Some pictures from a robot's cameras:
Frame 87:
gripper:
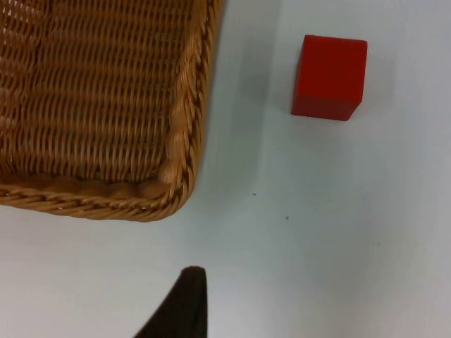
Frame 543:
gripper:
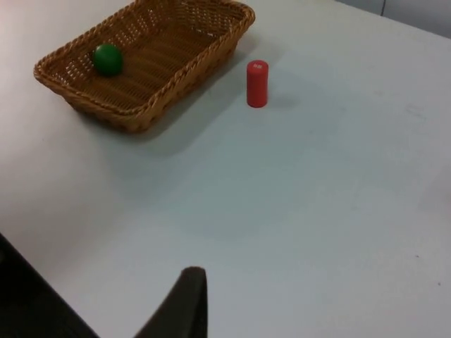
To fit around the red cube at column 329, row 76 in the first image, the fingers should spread 50 mm.
